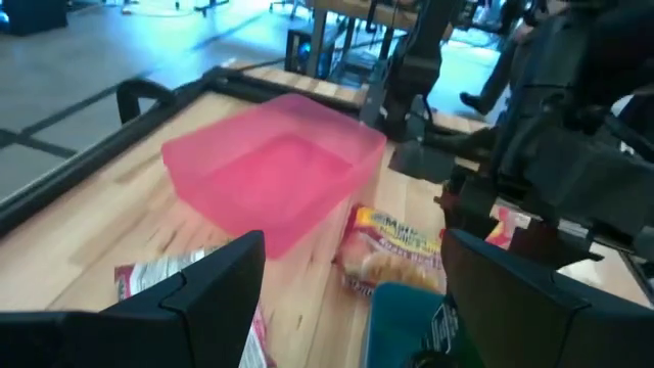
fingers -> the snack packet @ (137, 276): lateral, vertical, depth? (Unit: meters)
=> 0.176 m left / 0.113 m down / 0.142 m forward.
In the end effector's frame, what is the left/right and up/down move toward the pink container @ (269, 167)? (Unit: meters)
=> 0.100 m left / 0.085 m down.
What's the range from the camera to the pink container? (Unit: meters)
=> 0.492 m.
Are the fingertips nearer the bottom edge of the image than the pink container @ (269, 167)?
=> Yes.
